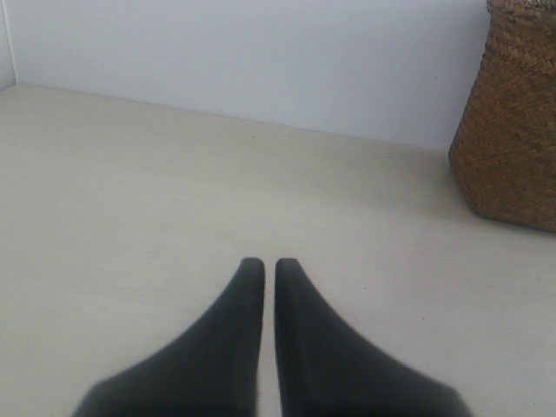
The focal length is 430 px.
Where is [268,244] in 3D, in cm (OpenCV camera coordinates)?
(-0.8, 5.6, 43.1)

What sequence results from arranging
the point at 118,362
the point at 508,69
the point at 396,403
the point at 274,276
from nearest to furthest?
the point at 396,403 → the point at 274,276 → the point at 118,362 → the point at 508,69

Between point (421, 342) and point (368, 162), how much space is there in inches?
12.21

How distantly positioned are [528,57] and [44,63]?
674 mm

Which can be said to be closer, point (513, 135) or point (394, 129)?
point (513, 135)

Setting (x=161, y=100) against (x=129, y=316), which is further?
(x=161, y=100)

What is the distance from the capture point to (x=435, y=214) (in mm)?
518

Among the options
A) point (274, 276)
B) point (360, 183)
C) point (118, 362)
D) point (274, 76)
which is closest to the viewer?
point (274, 276)

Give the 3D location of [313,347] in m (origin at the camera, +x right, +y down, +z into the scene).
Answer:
(0.006, 0.025, 0.068)

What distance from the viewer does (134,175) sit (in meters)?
0.512

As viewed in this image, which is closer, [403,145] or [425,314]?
[425,314]

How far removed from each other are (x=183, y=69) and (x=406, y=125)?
35.4cm

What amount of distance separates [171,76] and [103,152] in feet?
0.607

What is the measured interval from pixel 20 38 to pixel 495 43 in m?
0.671

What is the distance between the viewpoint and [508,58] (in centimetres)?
45.3

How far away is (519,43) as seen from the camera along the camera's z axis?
435 millimetres

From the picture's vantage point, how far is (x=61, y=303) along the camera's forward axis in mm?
340

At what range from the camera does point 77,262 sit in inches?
14.96

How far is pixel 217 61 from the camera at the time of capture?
647mm

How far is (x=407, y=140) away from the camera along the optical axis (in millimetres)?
676

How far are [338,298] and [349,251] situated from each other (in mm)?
69

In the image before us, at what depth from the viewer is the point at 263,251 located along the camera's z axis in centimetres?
42.1

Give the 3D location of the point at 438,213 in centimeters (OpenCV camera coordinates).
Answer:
(19.6, 2.9, 52.1)
